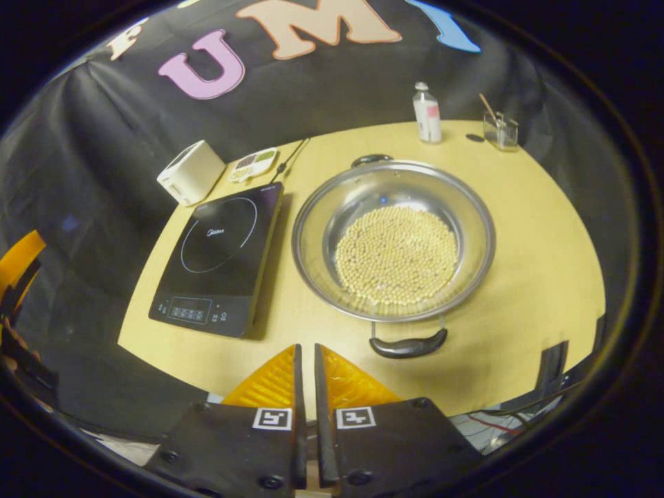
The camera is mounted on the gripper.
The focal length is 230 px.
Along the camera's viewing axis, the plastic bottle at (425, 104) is 36.9 cm out.
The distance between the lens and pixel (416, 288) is 27.4 cm.
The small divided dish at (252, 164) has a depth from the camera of 64.0 cm.
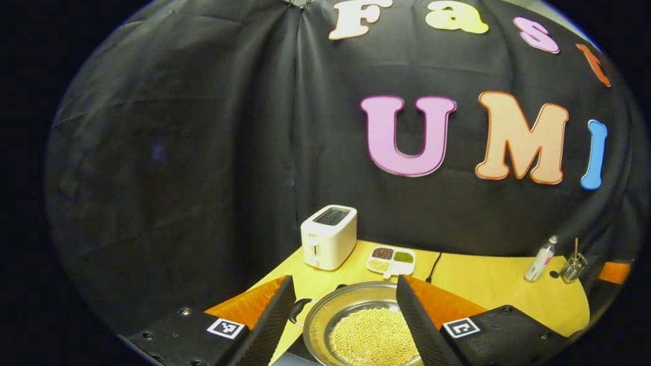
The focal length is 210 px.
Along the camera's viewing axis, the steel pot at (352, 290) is 35.2 cm out.
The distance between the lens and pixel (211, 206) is 62.5 cm.
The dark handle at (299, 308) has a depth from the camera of 42.5 cm.
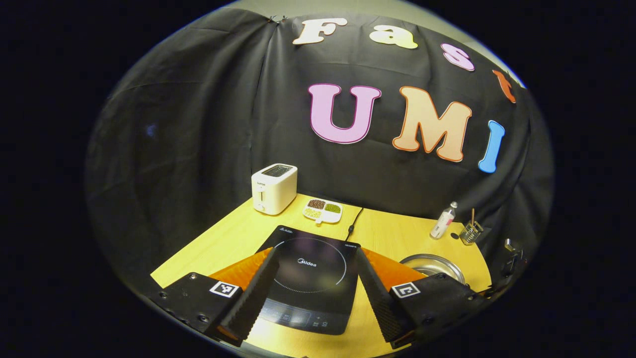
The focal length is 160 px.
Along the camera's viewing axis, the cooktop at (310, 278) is 30.6 cm out.
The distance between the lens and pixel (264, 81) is 70.3 cm.
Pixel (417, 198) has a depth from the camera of 64.8 cm.
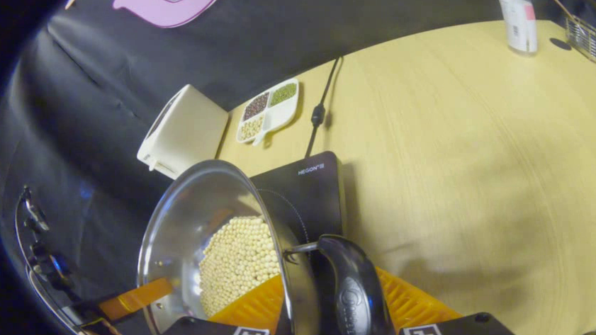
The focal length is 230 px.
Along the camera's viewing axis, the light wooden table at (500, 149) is 18.3 cm out.
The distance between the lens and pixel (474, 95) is 23.3 cm.
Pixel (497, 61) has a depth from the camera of 22.8 cm.
